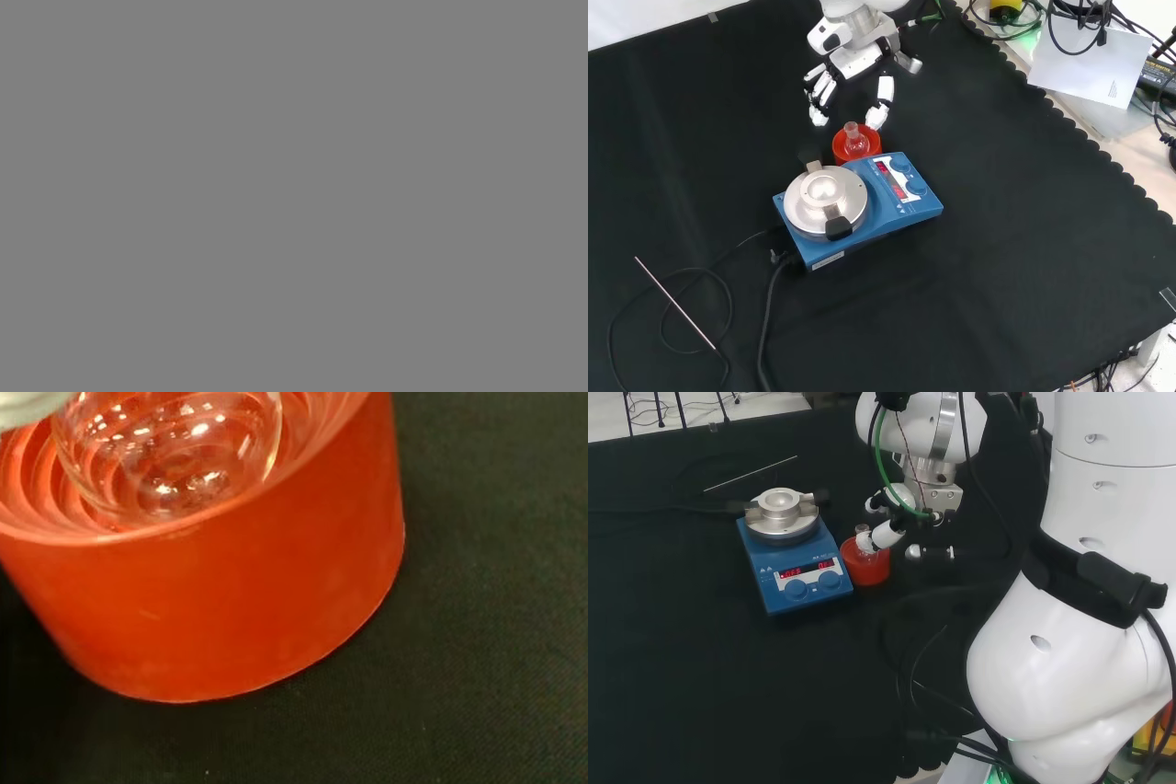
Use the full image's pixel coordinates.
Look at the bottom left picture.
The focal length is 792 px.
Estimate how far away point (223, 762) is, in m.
0.16
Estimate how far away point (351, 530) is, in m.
0.15
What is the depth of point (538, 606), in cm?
16.4
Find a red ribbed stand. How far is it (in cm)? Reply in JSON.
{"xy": [207, 593], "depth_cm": 14.6}
